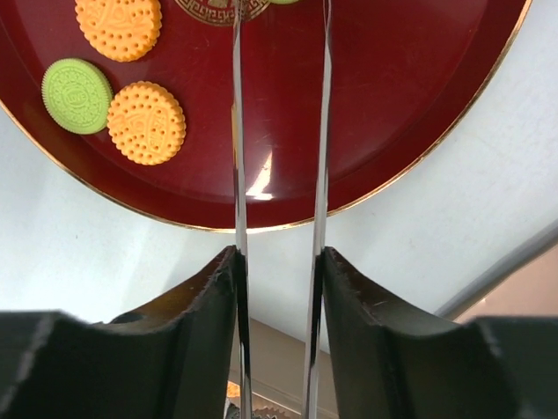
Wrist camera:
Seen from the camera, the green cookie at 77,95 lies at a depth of 8.2 inches.
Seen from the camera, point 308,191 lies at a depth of 8.5 inches.
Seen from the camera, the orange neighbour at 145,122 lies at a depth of 8.1 inches.
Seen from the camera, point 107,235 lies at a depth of 9.9 inches.
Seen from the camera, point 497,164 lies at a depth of 8.0 inches.
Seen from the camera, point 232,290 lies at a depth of 3.8 inches.
